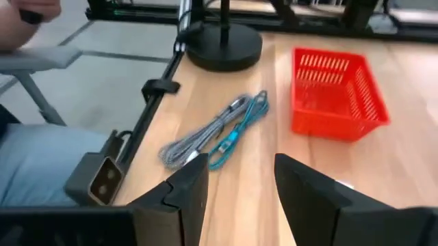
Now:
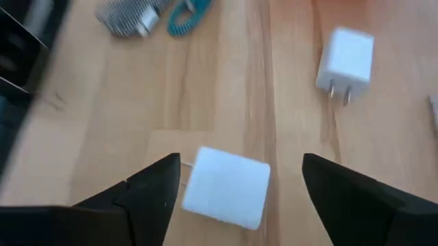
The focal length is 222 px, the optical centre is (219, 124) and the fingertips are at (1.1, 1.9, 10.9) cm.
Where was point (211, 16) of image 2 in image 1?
[234, 156]
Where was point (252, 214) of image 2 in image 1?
out of view
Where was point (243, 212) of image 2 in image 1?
out of view
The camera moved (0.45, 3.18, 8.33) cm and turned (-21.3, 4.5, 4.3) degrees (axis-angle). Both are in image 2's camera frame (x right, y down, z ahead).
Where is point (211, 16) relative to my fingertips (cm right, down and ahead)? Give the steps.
Same point in image 1: (234, 156)
Lens distortion: small
Without the rotation = (234, 156) rotated by (21.3, -4.5, -4.3) degrees = (216, 72)
Shift in y = 72 − 16 = 56 px
Pixels from centre = 72 − 124 = -52 px
Depth = (focal length × move down − pixels from centre × move ahead) / shift = (222 × 3.18 − (-52) × 8.33) / 56 = (705.96 − (-433.16)) / 56 = 1139.12 / 56 = 20.3 cm
Right of the camera = (x − centre x) × depth / focal length = (211 − 219) × 20.3 / 222 = -0.7 cm
Down from the camera = (y − centre y) × depth / focal length = (16 − 124) × 20.3 / 222 = -9.9 cm
Offset = (right, down, depth) − fingertips = (-0.7, -9.9, 20.3) − (1.1, 1.9, 10.9) = (-1.8, -11.8, 9.4) cm
Would closing now pinch that exact spot? no
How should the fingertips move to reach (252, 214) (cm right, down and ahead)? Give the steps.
Same point in image 1: out of view, so can't triangulate
Depth by eye ≈ 12.6 cm
Right of the camera = (x − centre x) × depth / focal length = (252 − 219) × 12.6 / 222 = 1.9 cm
Down from the camera = (y − centre y) × depth / focal length = (214 − 124) × 12.6 / 222 = 5.1 cm
Offset = (right, down, depth) − fingertips = (1.9, 5.1, 12.6) − (1.1, 1.9, 10.9) = (0.8, 3.2, 1.7) cm
Would closing now pinch that exact spot? no
